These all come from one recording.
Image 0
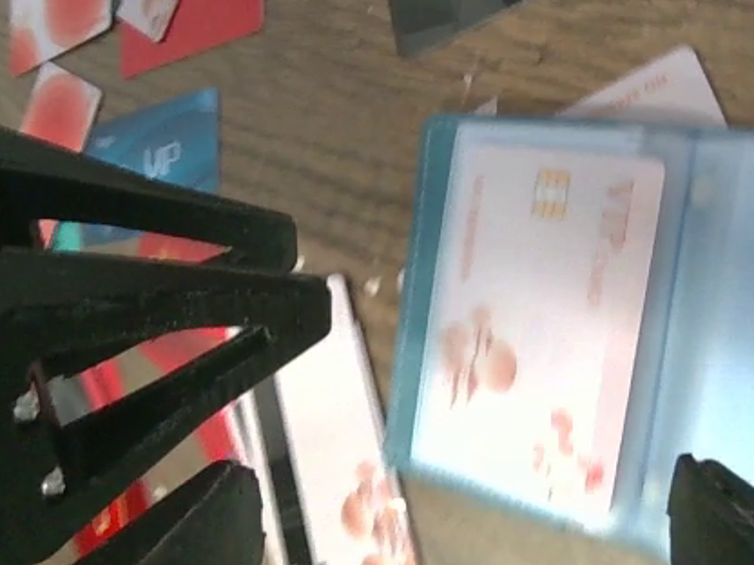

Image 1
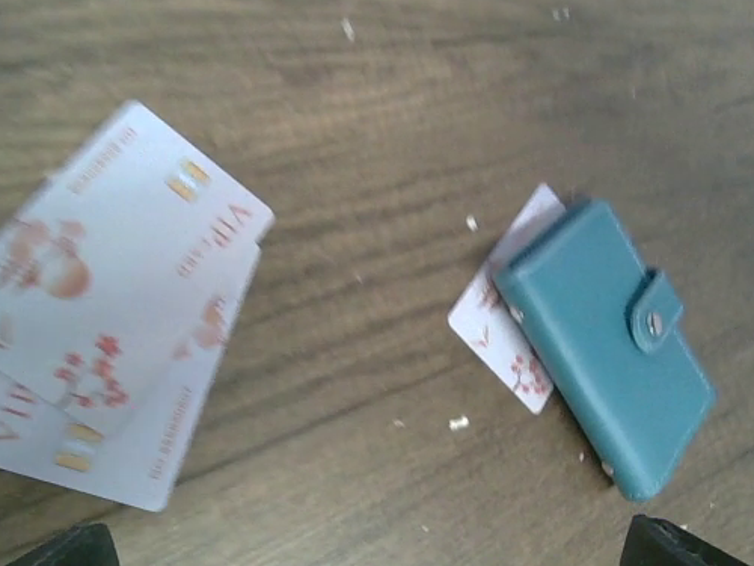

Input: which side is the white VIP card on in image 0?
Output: Right.
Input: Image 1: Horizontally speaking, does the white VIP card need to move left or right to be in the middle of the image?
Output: Right.
